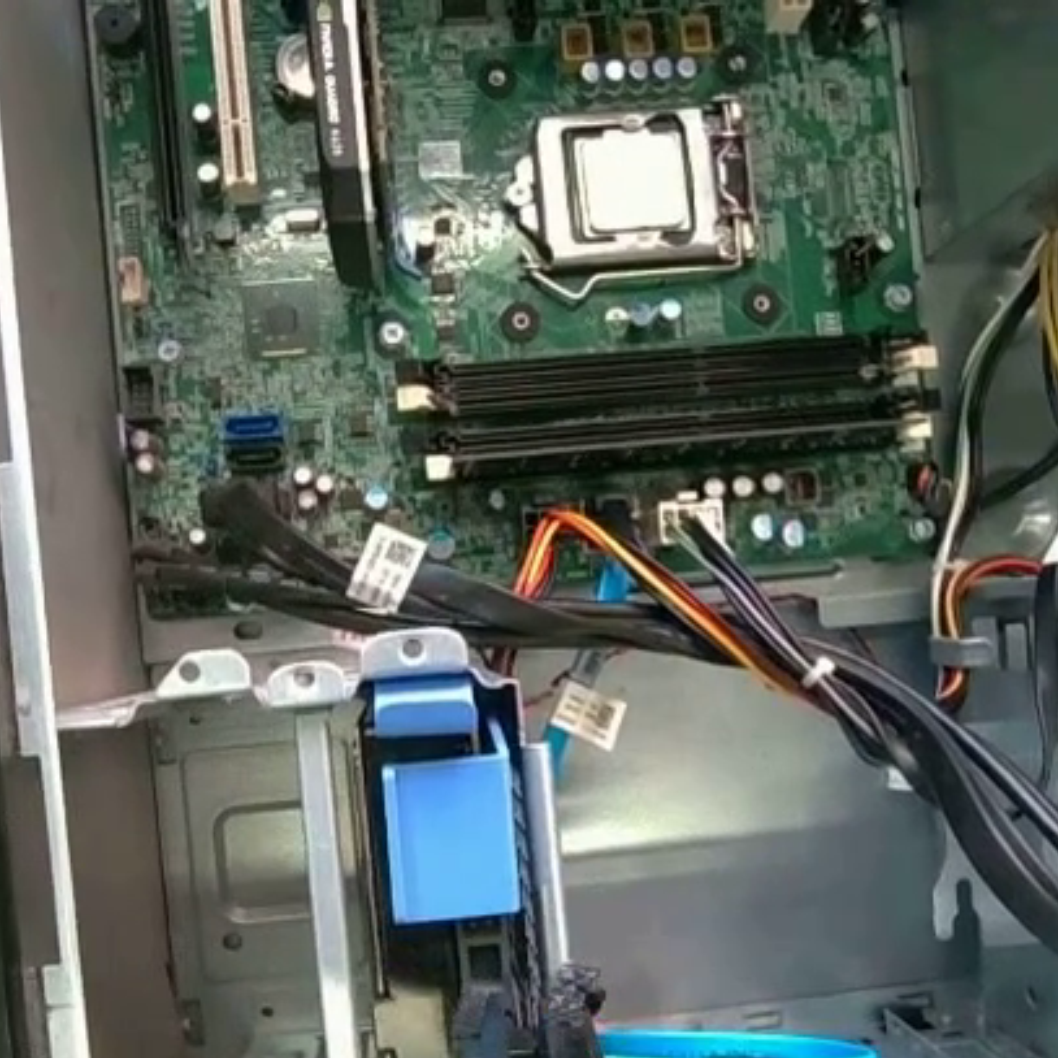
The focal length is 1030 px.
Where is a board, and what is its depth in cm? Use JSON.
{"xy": [237, 318], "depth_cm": 30.5}
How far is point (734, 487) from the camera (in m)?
0.304
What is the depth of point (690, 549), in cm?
27.7
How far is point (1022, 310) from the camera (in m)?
0.310
